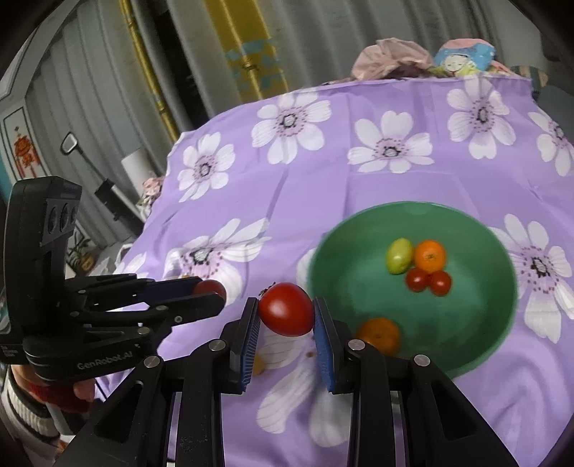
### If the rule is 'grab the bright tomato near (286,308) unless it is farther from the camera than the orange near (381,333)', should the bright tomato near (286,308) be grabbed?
Yes.

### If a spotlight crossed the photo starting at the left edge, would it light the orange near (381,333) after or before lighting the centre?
After.

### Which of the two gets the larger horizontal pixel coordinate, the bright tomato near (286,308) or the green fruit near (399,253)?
The green fruit.

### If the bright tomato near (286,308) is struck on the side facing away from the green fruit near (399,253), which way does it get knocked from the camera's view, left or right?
Right.

